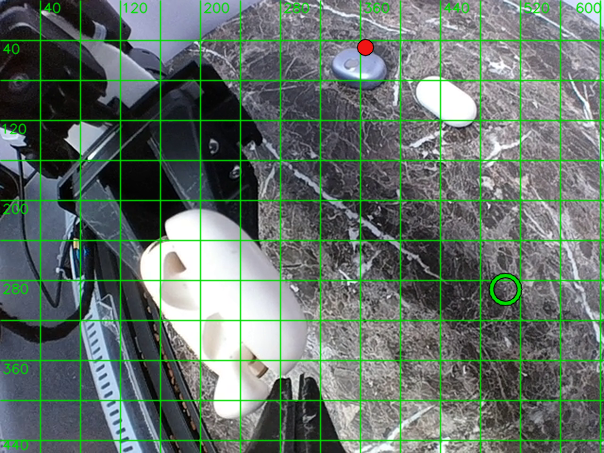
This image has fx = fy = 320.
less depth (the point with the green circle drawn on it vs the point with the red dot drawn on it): The point with the green circle drawn on it.
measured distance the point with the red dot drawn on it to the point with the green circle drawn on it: 0.314 m.
